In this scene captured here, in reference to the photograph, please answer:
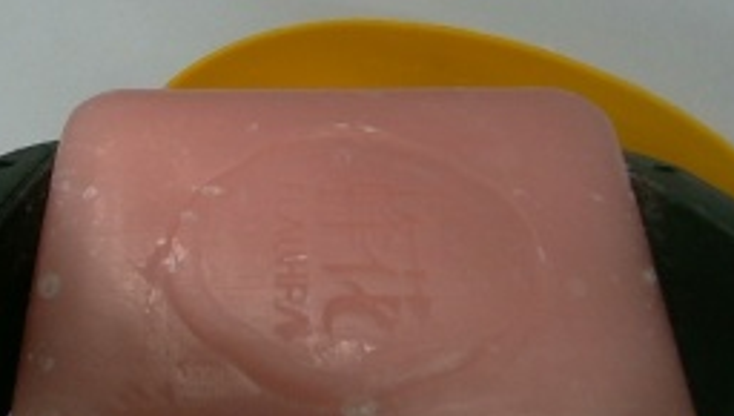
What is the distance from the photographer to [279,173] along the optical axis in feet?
0.25

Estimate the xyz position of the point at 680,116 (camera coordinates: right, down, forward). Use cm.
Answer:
(5.5, -1.7, 11.8)

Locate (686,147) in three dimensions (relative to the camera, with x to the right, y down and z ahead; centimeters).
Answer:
(5.6, -1.1, 12.0)

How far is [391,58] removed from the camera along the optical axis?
13.0cm

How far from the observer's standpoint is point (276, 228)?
0.07 metres

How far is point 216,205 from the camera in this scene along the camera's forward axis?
0.07 metres

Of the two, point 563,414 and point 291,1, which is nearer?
point 563,414

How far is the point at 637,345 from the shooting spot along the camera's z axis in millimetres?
75

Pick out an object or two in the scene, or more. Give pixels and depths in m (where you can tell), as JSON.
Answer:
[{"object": "yellow dish", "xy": [526, 76]}, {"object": "pink soap bar", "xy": [354, 299], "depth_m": 0.070}]

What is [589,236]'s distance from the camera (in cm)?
8.0

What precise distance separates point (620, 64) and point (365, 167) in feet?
0.42

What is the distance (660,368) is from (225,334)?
0.05 meters

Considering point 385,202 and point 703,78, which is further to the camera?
point 703,78

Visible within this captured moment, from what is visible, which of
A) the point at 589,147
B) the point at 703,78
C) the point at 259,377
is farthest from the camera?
the point at 703,78

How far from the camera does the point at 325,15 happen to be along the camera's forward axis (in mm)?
190

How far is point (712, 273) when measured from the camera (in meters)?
0.08

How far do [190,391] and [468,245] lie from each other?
0.04 meters
